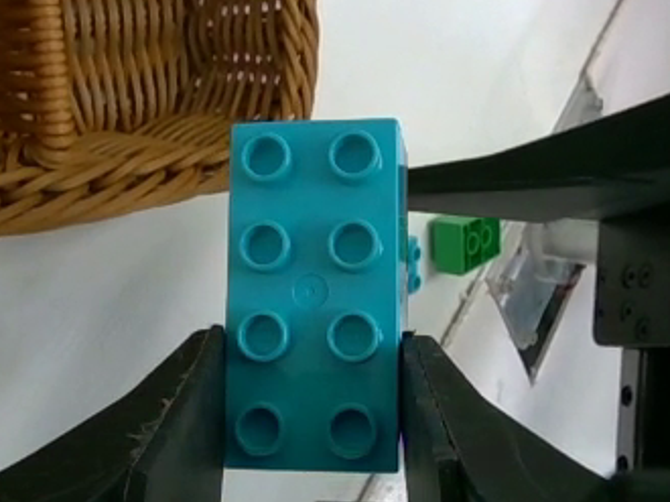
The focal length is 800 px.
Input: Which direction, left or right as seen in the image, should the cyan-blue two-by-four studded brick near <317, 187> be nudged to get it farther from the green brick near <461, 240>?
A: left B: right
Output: A: left
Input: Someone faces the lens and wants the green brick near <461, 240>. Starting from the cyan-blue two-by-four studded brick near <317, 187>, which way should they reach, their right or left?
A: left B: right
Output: A: left
